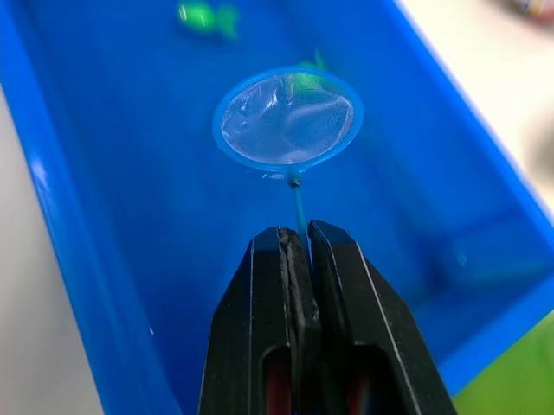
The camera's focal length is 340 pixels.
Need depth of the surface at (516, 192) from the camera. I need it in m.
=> 0.156
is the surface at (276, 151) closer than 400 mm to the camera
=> yes
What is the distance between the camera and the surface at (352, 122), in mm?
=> 169
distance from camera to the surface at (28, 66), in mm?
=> 115
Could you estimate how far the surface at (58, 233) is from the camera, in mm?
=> 95
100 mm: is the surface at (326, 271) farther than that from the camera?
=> no
